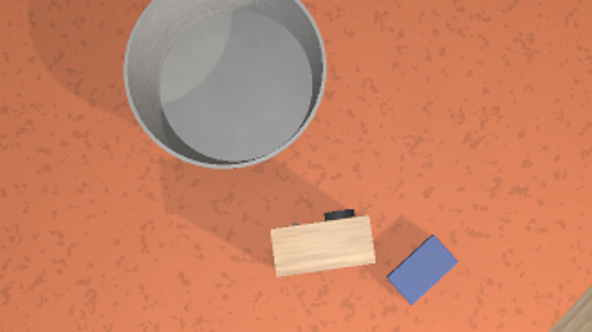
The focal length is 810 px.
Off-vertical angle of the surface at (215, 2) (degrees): 11
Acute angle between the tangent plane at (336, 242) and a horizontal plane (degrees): 0
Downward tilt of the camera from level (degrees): 82
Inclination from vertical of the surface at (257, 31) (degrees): 90
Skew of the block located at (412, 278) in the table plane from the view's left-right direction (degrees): 42
